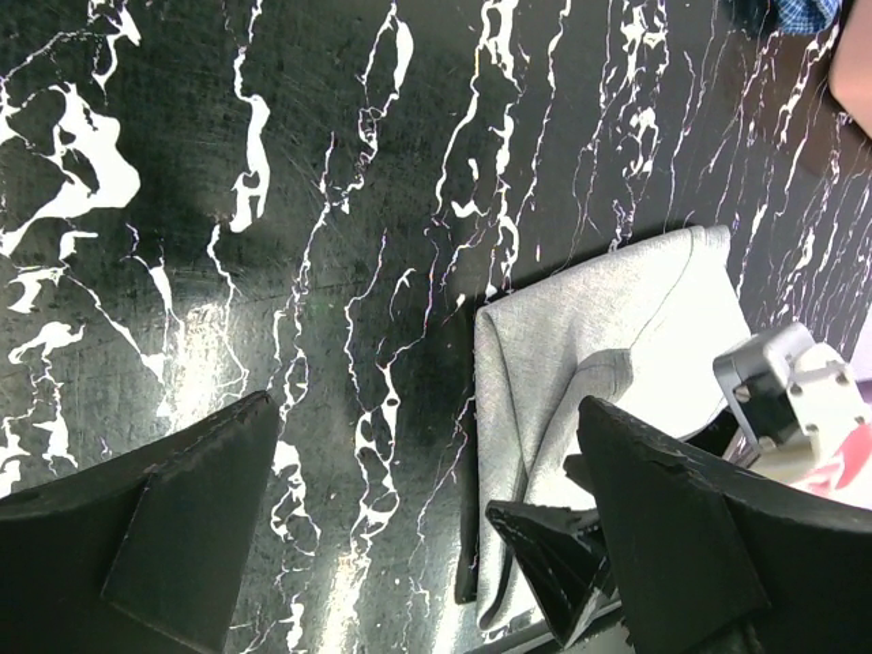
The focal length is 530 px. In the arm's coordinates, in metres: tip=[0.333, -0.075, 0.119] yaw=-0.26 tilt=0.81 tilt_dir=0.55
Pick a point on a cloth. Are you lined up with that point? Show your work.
Cloth: pixel (628, 327)
Spot straight below the gripper: (287, 312)
Error right in the picture ≈ 0.245 m
Error up in the picture ≈ -0.047 m
Picture right, in the arm's axes = (cos(yaw), sin(yaw)) = (cos(-0.26), sin(-0.26)) = (0.966, -0.257)
Picture up, in the arm's axes = (-sin(yaw), cos(yaw)) = (0.257, 0.966)
Move = error right × picture right + error up × picture up = 0.245 × (0.966, -0.257) + (-0.047) × (0.257, 0.966) = (0.225, -0.108) m
New position = tip + move = (0.333, -0.075) + (0.225, -0.108) = (0.558, -0.183) m
Distance to move = √(0.225² + (-0.108)²) = 0.250 m
Lined up (within 0.02 m)? 0.250 ≥ 0.02, so no
